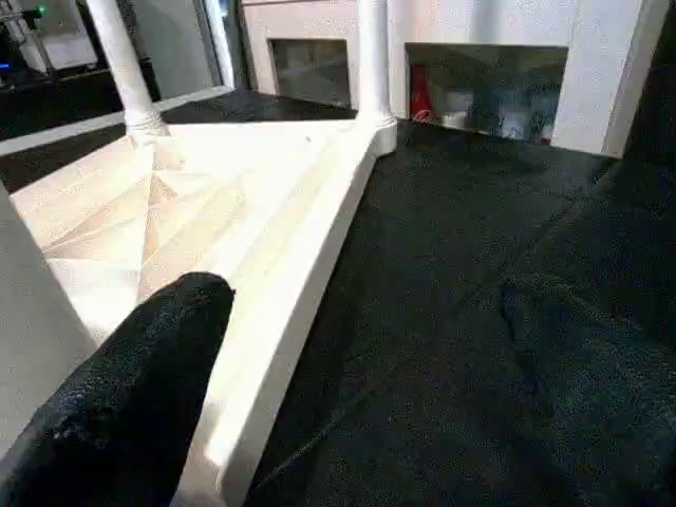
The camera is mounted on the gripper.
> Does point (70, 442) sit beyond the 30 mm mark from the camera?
yes
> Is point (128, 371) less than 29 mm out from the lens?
no
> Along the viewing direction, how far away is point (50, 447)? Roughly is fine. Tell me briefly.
Point (50, 447) is at a depth of 50 mm.
